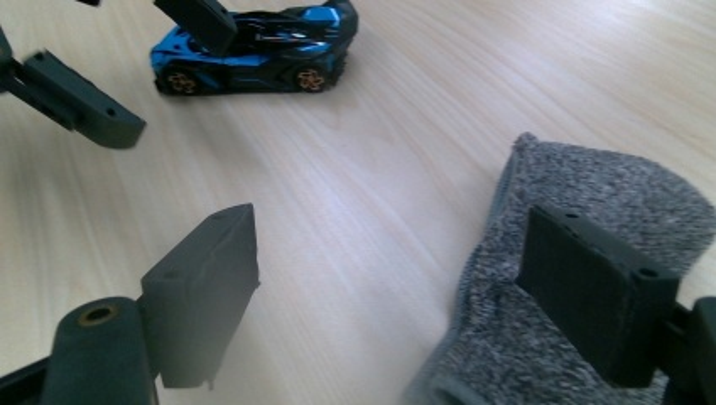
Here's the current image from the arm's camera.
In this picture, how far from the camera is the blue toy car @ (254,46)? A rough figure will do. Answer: About 0.24m.
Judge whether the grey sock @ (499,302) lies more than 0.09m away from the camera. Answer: Yes.
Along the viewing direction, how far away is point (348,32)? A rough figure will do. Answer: About 0.25m.
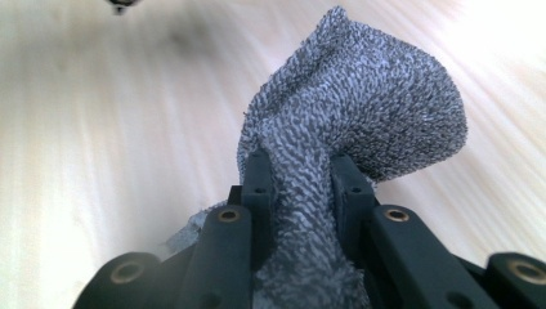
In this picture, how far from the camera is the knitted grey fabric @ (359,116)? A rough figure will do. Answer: About 0.09m.
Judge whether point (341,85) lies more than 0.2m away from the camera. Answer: No.
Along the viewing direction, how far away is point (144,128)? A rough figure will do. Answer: About 0.21m.
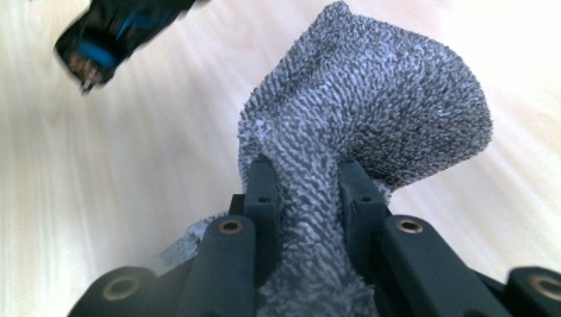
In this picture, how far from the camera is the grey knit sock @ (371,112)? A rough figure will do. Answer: About 0.09m.
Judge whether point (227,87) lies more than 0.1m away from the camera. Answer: Yes.
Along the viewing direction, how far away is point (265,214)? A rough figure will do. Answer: About 0.07m.
